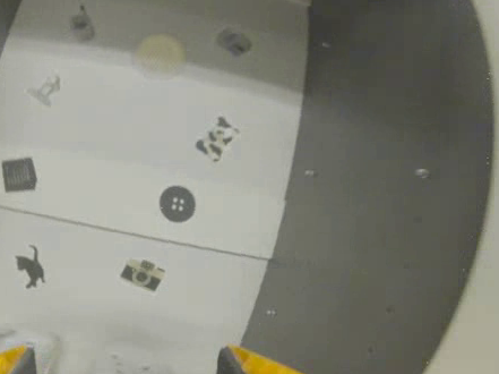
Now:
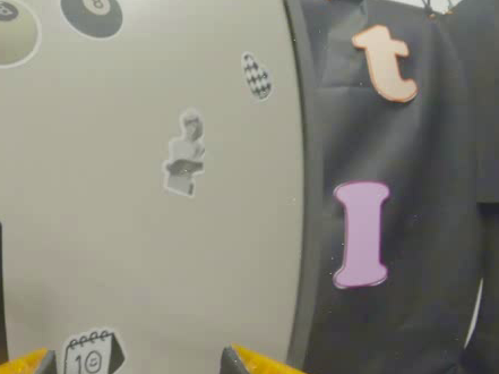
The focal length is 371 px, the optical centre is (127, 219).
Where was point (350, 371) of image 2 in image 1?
out of view
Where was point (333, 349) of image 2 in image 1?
out of view
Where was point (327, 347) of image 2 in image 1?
out of view
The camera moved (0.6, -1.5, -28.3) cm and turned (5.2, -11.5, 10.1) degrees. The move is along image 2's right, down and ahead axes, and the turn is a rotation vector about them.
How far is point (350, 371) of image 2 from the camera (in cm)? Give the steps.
Same point in image 1: out of view, so can't triangulate
Depth by eye ≈ 83.8 cm
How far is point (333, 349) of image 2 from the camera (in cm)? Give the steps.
Same point in image 1: out of view, so can't triangulate
Depth by eye ≈ 85.4 cm
